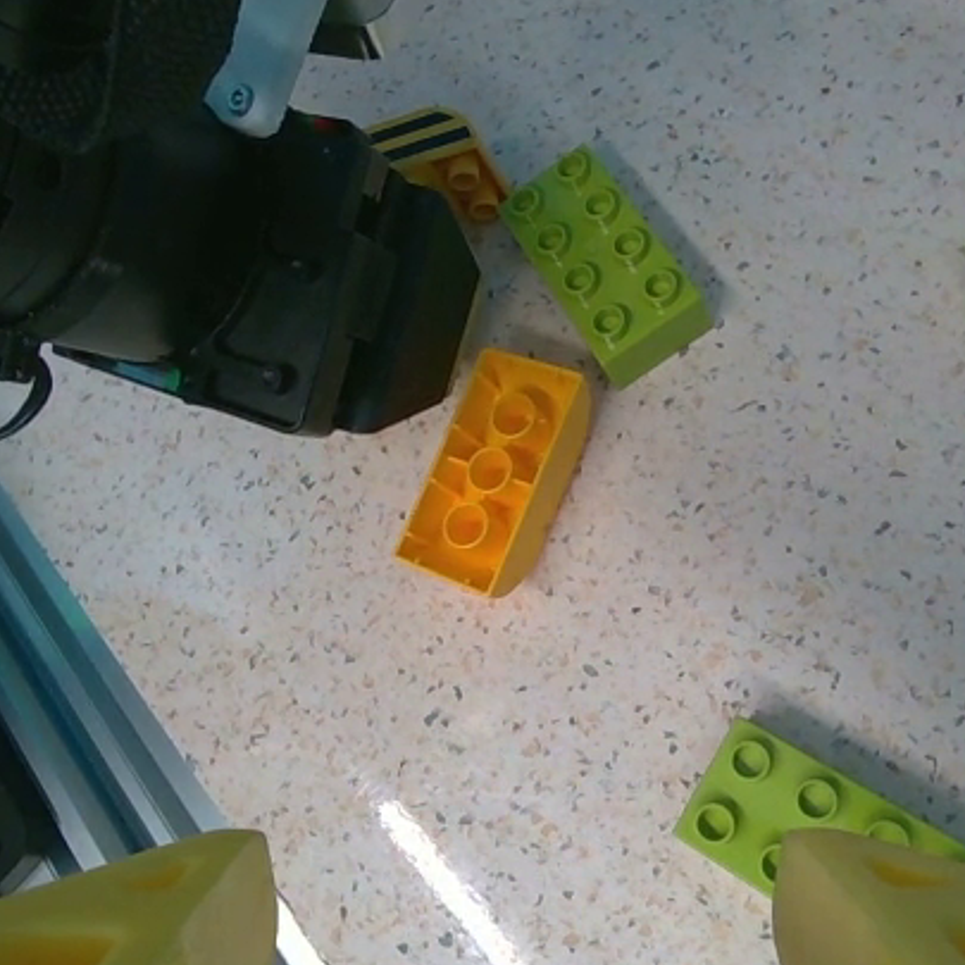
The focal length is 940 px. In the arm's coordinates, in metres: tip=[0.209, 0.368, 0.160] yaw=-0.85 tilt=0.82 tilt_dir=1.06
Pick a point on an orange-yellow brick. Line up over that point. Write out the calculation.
Orange-yellow brick: at (494, 468)
Going straight down, the gripper lands at: (714, 840)
Error right in the image ≈ -0.053 m
Error up in the image ≈ 0.096 m
Image right, in the arm's axes = (cos(yaw), sin(yaw)) = (cos(-0.85), sin(-0.85)) = (0.660, -0.751)
Image up, in the arm's axes = (-sin(yaw), cos(yaw)) = (0.751, 0.660)
Move = error right * image right + error up * image up = -0.053 * (0.660, -0.751) + 0.096 * (0.751, 0.660) = (0.037, 0.103) m
Goal = tip + move = (0.209, 0.368) + (0.037, 0.103) = (0.246, 0.471) m
Length of the move = sqrt(0.037^2 + 0.103^2) = 0.109 m
Lined up before the move (within 0.02 m)? 0.109 >= 0.02, so no
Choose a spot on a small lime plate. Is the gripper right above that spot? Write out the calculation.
Small lime plate: at (804, 806)
Going straight down, the gripper lands at: (714, 840)
Error right in the image ≈ 0.019 m
Error up in the image ≈ 0.007 m
Image right, in the arm's axes = (cos(yaw), sin(yaw)) = (cos(-0.85), sin(-0.85)) = (0.660, -0.751)
Image up, in the arm's axes = (-sin(yaw), cos(yaw)) = (0.751, 0.660)
Move = error right * image right + error up * image up = 0.019 * (0.660, -0.751) + 0.007 * (0.751, 0.660) = (0.018, -0.010) m
Goal = tip + move = (0.209, 0.368) + (0.018, -0.010) = (0.227, 0.358) m
Length of the move = sqrt(0.018^2 + (-0.010)^2) = 0.021 m
Lined up (within 0.02 m)? 0.021 >= 0.02, so no
